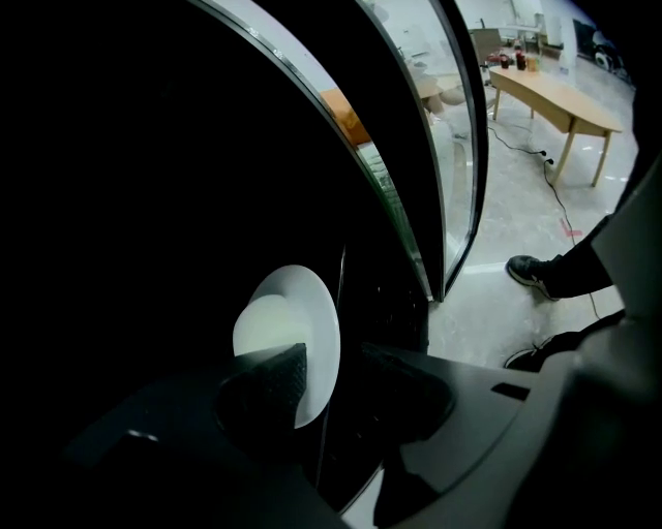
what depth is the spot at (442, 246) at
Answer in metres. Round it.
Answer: 0.22 metres.
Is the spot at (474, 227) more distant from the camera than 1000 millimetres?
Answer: No.
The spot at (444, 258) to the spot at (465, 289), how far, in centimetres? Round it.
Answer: 50 centimetres.
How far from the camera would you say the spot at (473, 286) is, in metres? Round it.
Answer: 0.55 metres.
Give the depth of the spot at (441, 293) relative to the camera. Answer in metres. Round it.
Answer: 0.48 metres.
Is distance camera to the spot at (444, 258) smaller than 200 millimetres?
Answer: No.
